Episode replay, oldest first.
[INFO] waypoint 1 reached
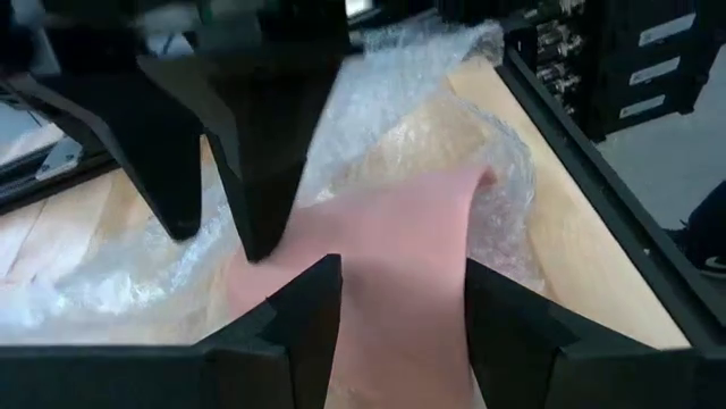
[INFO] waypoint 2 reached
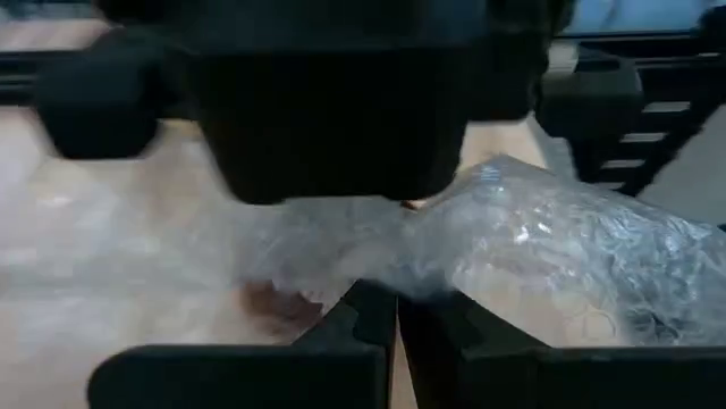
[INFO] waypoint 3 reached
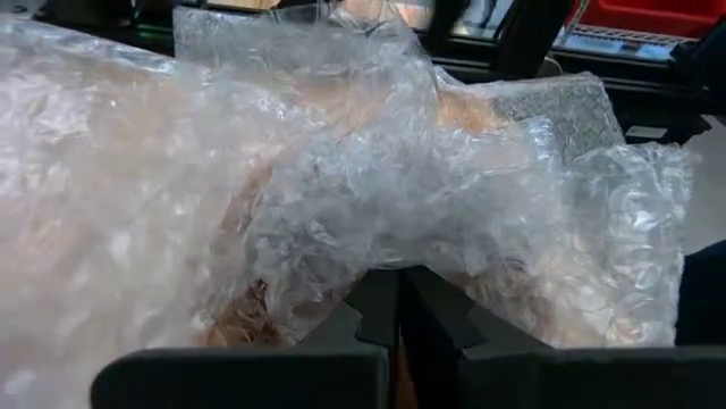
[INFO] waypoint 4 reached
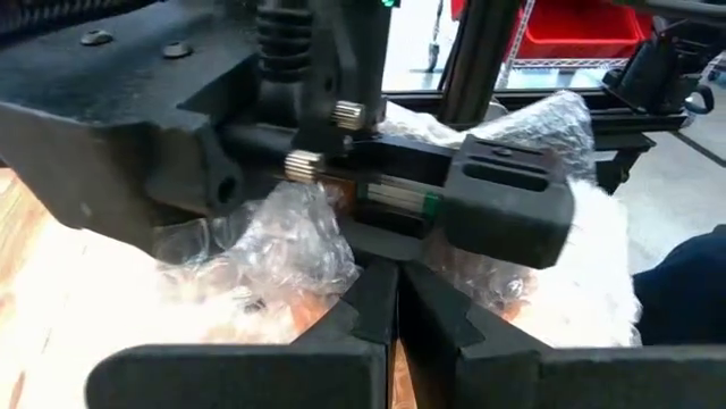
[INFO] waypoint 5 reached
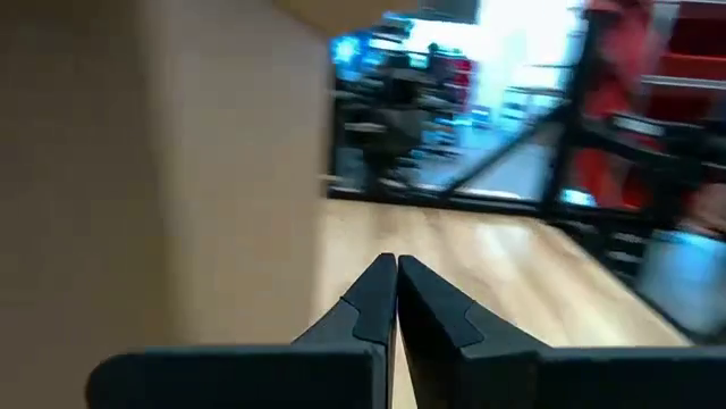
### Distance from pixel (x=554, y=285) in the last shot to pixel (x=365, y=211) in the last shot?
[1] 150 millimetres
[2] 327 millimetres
[2]

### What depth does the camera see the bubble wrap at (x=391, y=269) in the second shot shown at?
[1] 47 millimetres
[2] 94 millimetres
[2]

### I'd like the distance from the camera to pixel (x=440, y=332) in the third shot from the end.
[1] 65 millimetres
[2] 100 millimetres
[1]

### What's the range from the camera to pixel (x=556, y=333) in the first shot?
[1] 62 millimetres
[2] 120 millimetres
[1]

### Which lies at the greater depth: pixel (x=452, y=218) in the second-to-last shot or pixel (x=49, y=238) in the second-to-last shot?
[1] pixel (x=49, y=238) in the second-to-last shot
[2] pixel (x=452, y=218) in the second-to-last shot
[1]

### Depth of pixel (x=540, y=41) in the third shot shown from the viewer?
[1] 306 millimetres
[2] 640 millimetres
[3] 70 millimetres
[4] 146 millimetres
[1]

